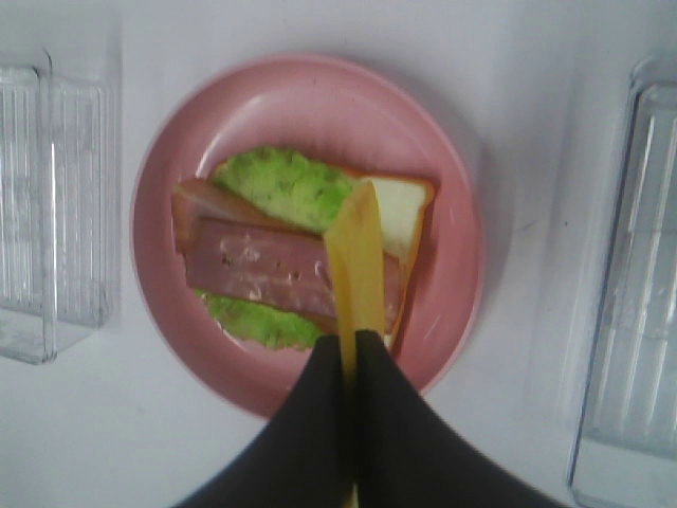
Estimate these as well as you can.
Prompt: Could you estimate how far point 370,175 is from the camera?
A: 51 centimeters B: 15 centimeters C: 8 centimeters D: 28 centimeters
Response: D

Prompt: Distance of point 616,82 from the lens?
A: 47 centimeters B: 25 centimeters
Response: B

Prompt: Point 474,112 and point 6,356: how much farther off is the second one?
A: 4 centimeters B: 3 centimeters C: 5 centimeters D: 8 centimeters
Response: C

